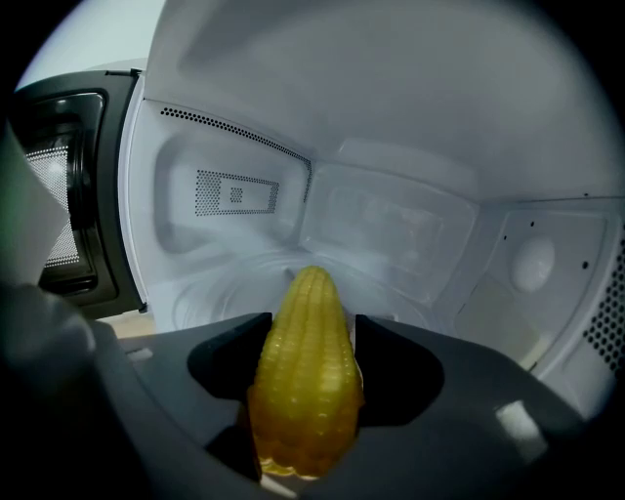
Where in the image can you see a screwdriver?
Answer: I don't see any screwdriver in this image.
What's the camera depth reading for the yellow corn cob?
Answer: 5.4 centimetres
